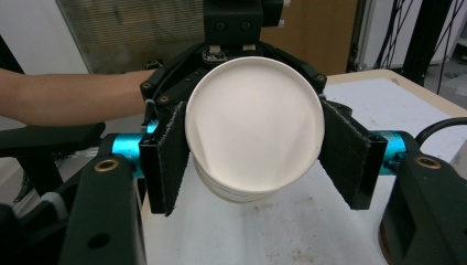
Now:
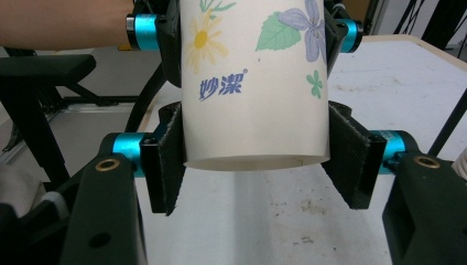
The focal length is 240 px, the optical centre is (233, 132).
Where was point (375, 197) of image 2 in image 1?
[355, 242]
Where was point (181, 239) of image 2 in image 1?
out of view
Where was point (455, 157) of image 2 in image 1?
hidden
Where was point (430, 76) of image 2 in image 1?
[403, 115]
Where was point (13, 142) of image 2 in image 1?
[24, 192]
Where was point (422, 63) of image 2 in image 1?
[396, 101]
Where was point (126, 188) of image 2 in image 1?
on the gripper
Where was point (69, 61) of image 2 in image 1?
[83, 127]
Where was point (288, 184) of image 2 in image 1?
[280, 235]
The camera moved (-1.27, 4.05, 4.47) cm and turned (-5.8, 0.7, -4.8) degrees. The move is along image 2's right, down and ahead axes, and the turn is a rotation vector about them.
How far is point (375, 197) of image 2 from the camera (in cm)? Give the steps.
Same point in image 1: (355, 242)
Lens distortion: small
Without the rotation = (355, 242) rotated by (5.8, -0.7, 4.8) degrees = (338, 222)
Shift in x = 338 - 375 = -37 px
Pixels from centre = 338 - 233 = 105 px
Depth = (focal length * move right - pixels from centre * move ahead) / shift = (240 * (-1.27) - 105 * 4.47) / (-37) = (-304.8 - 469.35) / (-37) = -774.15 / (-37) = 20.9 cm
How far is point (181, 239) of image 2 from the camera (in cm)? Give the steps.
Same point in image 1: out of view, so can't triangulate
Depth by eye: about 19.6 cm
